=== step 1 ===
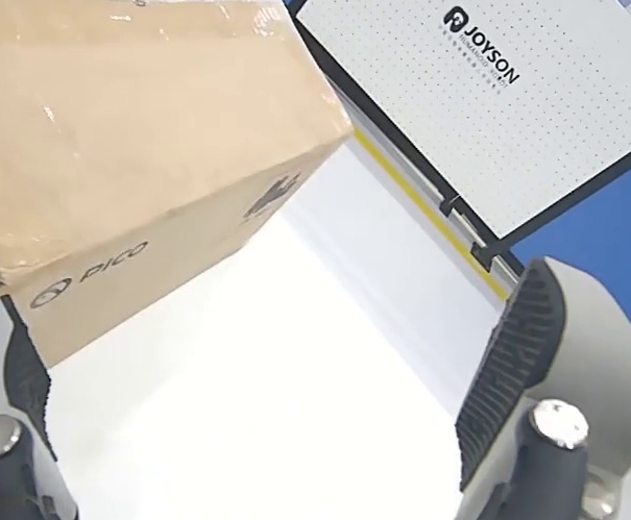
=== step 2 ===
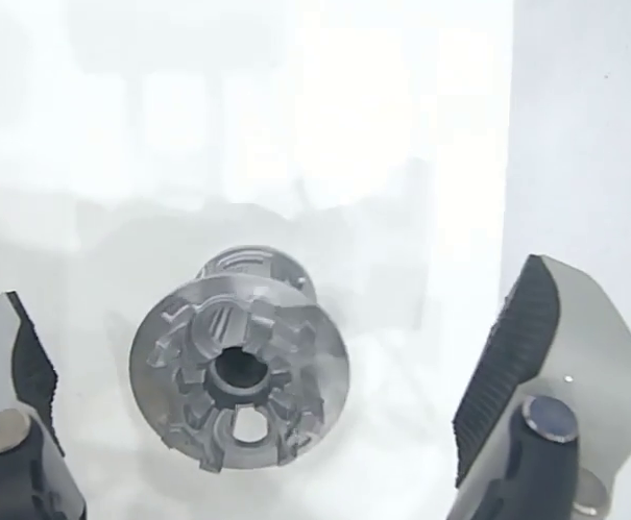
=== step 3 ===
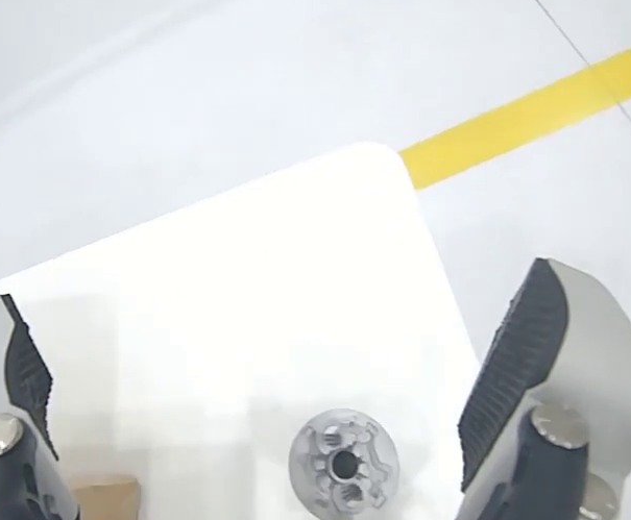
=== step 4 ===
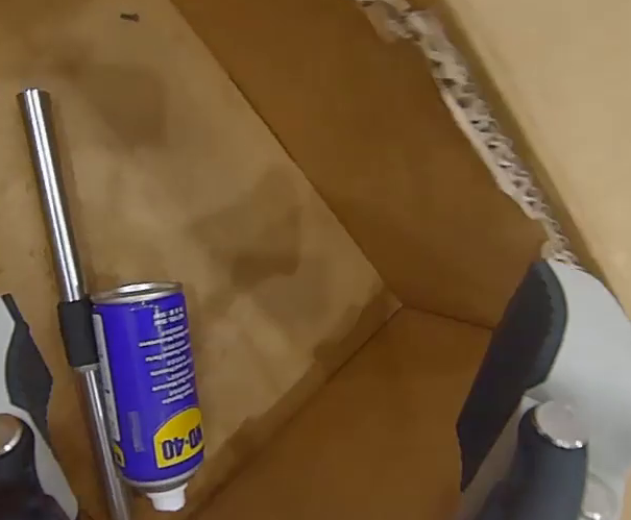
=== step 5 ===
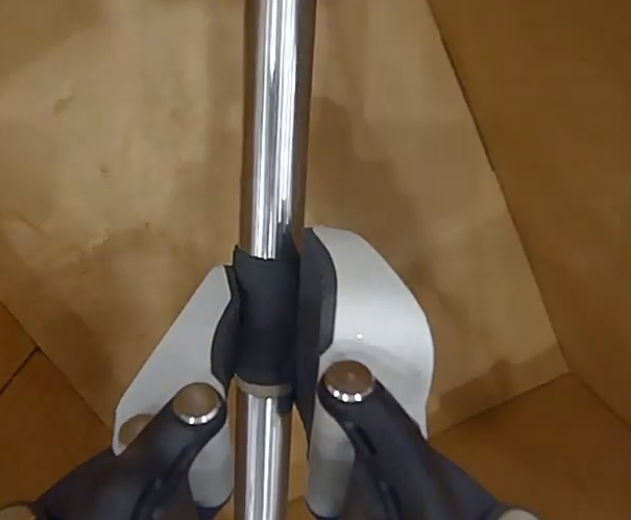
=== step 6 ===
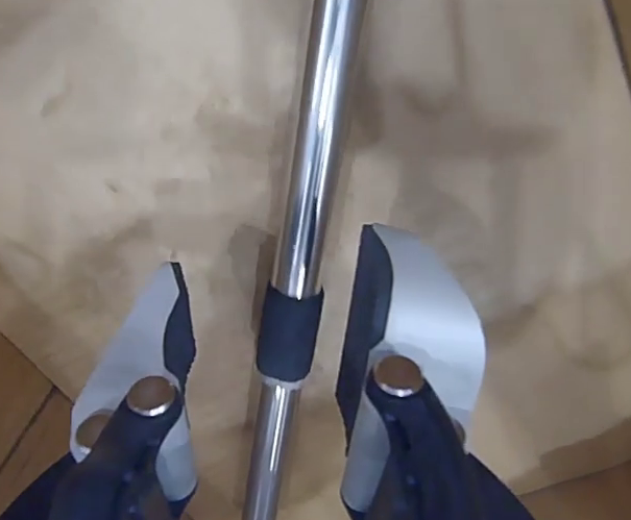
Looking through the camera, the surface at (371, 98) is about 0.14 m away.
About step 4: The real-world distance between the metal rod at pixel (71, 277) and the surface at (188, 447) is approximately 0.10 m.
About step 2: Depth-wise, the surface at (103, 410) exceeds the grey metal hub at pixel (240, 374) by 0.07 m.
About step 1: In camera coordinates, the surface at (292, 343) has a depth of 0.45 m.
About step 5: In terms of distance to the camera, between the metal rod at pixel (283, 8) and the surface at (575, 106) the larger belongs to the surface at (575, 106).
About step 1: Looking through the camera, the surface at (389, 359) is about 0.53 m away.
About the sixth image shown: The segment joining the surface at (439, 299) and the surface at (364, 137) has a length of 0.07 m.
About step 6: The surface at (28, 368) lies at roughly 0.18 m from the camera.
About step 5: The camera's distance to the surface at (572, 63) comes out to 0.12 m.
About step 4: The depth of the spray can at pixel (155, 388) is 0.23 m.
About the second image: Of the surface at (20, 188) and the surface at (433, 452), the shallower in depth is the surface at (20, 188).
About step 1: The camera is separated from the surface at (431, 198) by 2.46 m.
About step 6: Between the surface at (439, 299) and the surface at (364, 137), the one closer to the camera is the surface at (439, 299).
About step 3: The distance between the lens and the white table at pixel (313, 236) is 0.36 m.
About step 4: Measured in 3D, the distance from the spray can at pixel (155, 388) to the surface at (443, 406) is 0.13 m.
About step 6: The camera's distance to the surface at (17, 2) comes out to 0.13 m.
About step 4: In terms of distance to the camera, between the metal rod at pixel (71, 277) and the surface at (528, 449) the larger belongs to the metal rod at pixel (71, 277).
